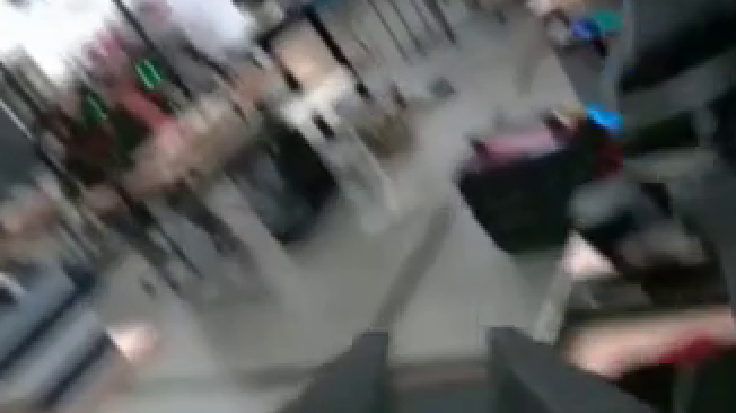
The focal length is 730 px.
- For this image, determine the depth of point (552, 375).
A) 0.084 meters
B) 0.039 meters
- A
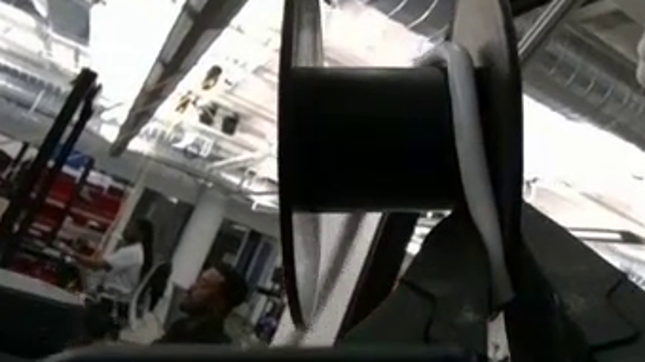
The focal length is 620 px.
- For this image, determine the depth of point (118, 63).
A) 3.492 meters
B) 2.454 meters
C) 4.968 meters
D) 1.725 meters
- C
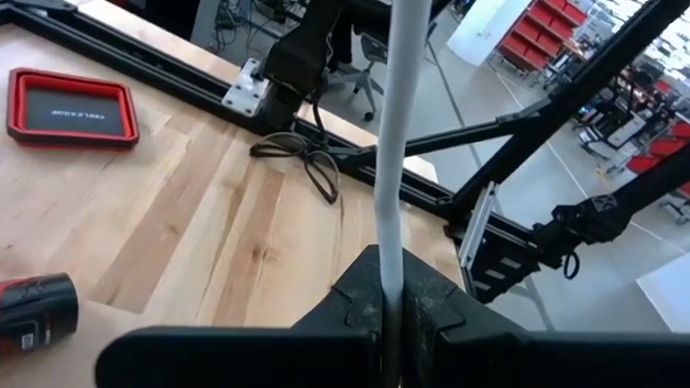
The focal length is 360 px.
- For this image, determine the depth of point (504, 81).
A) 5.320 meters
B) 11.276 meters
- A
